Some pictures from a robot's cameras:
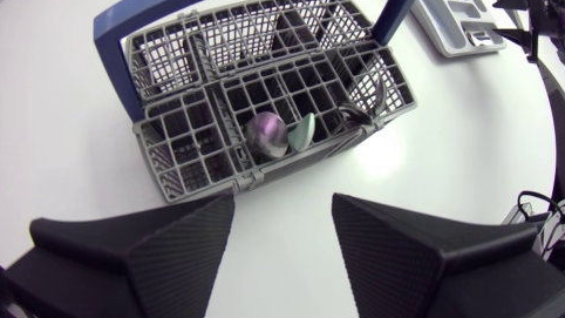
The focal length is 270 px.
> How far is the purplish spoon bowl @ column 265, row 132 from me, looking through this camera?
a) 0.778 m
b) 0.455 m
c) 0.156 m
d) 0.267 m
c) 0.156 m
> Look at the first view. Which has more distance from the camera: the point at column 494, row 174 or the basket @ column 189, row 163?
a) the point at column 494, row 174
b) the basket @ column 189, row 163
a) the point at column 494, row 174
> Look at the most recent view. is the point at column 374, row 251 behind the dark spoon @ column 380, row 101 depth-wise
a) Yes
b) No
b) No
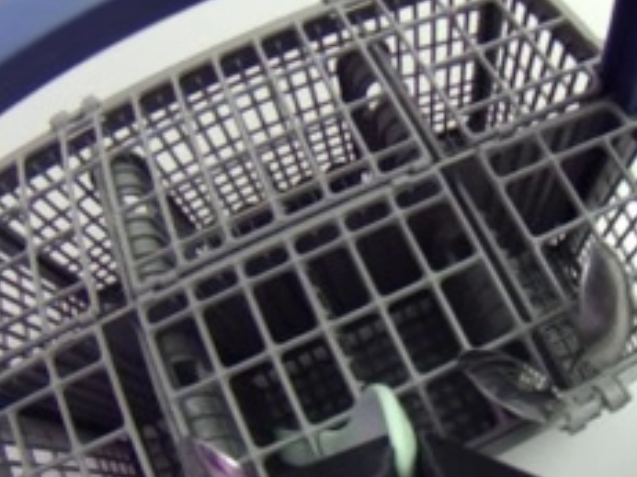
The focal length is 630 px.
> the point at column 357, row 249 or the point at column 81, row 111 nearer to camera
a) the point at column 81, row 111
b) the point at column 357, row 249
b) the point at column 357, row 249
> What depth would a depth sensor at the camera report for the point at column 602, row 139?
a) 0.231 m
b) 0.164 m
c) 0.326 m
b) 0.164 m
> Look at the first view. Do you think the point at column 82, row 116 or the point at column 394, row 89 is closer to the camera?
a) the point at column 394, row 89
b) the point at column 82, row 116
a) the point at column 394, row 89
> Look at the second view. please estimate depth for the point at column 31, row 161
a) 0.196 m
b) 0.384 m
a) 0.196 m
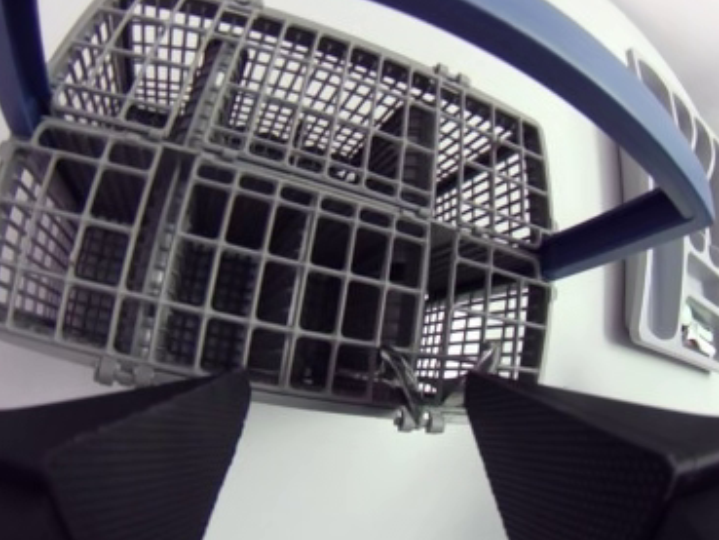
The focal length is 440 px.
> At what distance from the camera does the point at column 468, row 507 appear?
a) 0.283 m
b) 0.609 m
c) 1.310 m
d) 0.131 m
a) 0.283 m
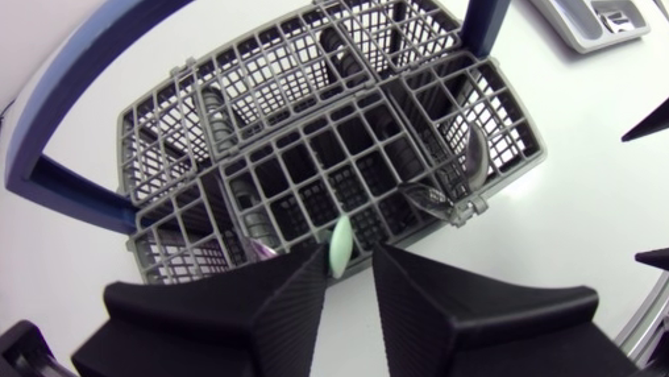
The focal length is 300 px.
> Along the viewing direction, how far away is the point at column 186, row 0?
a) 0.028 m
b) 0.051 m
b) 0.051 m
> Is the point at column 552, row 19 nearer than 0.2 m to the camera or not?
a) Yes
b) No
b) No
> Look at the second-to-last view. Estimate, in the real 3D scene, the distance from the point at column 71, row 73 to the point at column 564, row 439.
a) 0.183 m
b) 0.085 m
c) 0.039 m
a) 0.183 m
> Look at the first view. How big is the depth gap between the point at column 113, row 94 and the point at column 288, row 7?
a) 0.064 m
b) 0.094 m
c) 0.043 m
a) 0.064 m
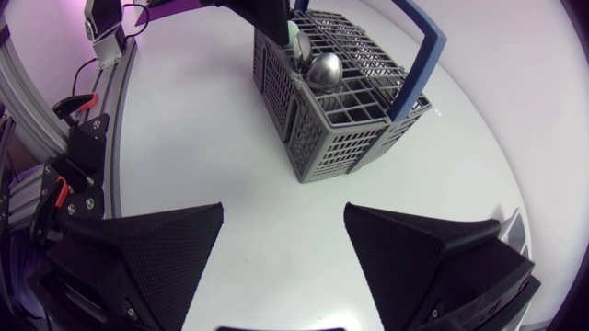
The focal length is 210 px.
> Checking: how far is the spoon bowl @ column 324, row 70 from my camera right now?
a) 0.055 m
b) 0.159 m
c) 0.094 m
b) 0.159 m
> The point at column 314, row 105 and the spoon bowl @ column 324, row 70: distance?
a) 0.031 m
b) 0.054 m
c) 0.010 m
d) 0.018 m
a) 0.031 m
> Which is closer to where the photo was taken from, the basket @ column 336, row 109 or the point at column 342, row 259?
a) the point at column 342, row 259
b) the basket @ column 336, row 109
b) the basket @ column 336, row 109
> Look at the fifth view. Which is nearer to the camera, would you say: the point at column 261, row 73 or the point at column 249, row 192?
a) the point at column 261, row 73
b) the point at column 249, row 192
b) the point at column 249, row 192
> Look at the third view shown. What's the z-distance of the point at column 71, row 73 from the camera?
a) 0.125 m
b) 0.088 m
a) 0.125 m
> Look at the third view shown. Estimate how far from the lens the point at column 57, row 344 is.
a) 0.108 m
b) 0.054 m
a) 0.108 m
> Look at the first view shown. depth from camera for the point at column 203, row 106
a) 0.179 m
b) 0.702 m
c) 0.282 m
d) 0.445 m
a) 0.179 m
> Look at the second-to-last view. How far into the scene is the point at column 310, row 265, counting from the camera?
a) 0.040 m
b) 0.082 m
b) 0.082 m
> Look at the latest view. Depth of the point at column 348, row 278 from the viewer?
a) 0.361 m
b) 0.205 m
b) 0.205 m
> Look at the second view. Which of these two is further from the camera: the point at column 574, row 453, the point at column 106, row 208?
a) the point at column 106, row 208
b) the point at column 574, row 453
b) the point at column 574, row 453
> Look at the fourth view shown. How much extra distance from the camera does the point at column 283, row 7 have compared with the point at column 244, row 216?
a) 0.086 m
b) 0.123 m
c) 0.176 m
c) 0.176 m
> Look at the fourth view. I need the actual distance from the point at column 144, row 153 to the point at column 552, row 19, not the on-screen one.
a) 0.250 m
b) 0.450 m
b) 0.450 m
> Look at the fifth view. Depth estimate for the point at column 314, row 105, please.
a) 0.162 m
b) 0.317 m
a) 0.162 m
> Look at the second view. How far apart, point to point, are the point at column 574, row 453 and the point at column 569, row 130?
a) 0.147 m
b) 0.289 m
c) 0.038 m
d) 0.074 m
a) 0.147 m
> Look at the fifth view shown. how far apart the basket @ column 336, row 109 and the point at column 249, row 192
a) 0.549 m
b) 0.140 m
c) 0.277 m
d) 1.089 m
b) 0.140 m
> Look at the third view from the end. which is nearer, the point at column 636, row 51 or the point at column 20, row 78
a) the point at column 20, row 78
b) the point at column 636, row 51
a) the point at column 20, row 78
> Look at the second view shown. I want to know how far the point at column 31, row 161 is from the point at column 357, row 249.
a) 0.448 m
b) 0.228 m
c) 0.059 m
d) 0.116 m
d) 0.116 m
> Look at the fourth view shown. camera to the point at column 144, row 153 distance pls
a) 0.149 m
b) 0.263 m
a) 0.149 m
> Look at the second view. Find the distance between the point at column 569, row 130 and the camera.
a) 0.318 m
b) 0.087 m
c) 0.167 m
c) 0.167 m
